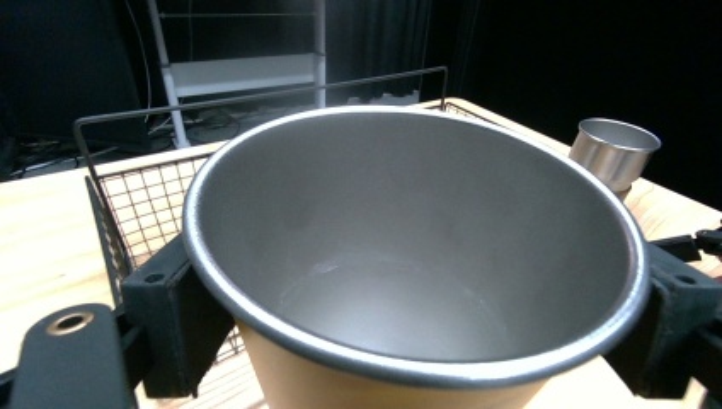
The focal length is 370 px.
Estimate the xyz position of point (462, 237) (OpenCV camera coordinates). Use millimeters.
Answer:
(36, 12, 128)

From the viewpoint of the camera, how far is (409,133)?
123 mm

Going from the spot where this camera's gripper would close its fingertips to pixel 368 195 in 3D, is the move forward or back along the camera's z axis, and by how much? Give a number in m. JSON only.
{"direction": "forward", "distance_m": 0.022}

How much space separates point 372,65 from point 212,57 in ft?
3.377

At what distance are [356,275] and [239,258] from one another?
6.1 cm

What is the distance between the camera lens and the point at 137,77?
5.840ft

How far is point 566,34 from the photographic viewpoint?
1.169 metres

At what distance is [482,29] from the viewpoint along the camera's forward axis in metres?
1.429

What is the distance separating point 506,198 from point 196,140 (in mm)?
1960

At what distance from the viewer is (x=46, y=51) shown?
1366mm

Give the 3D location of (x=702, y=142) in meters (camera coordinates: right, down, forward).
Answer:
(0.857, -0.154, 0.915)

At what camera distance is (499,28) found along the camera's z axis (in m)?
1.398

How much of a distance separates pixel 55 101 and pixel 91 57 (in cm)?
29.7

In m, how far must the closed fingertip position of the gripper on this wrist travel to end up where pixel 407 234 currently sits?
0.030

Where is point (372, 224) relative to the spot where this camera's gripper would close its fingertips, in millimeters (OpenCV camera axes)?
(-6, 1, 28)

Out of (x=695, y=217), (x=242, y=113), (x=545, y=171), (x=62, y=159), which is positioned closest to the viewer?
(x=545, y=171)

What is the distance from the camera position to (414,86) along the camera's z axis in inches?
104.34

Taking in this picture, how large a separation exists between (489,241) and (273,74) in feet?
6.198

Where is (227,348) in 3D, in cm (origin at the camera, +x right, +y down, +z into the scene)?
(-8.9, 9.8, 24.8)

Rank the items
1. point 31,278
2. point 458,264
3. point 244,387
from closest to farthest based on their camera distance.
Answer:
point 458,264, point 244,387, point 31,278

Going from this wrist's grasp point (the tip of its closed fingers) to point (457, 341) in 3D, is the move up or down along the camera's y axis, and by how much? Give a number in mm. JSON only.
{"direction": "down", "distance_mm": 37}

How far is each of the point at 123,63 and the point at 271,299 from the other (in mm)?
1575

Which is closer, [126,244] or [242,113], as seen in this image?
[126,244]

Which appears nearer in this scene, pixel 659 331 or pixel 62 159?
pixel 659 331

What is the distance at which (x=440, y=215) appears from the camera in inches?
5.24

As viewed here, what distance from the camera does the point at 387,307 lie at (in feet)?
0.438

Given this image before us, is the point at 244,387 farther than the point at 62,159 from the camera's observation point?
No
